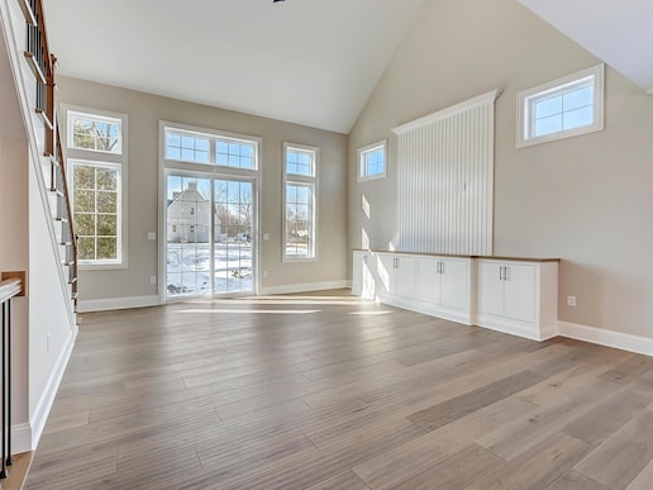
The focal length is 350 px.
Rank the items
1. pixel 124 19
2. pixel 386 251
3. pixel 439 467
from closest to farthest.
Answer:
pixel 439 467
pixel 124 19
pixel 386 251

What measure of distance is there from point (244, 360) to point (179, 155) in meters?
3.97

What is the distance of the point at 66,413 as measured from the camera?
6.95ft

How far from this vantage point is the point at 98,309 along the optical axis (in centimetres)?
486

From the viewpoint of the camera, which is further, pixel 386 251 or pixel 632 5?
pixel 386 251

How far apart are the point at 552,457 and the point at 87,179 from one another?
594cm

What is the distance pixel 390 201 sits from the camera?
6.53m

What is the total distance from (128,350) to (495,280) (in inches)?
164

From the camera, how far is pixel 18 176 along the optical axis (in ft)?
5.63

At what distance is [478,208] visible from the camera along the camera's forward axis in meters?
4.96

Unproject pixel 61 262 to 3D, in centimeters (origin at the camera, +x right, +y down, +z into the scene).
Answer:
(-211, 14, 260)

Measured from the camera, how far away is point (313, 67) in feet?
19.2

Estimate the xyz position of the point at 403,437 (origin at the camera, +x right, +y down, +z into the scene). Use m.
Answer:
(0.42, 1.08, 2.00)

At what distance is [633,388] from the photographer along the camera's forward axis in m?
2.78

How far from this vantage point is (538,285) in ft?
12.9

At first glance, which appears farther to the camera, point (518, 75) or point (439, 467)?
point (518, 75)

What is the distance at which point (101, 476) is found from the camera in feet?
5.19

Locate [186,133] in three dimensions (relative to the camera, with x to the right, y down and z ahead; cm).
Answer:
(-239, -189, 567)

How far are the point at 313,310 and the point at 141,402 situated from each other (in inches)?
120

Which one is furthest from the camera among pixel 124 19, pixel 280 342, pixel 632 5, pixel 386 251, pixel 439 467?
pixel 386 251

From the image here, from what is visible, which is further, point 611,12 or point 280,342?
point 280,342

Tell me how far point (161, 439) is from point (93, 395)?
87 cm

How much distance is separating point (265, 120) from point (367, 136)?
6.84 ft
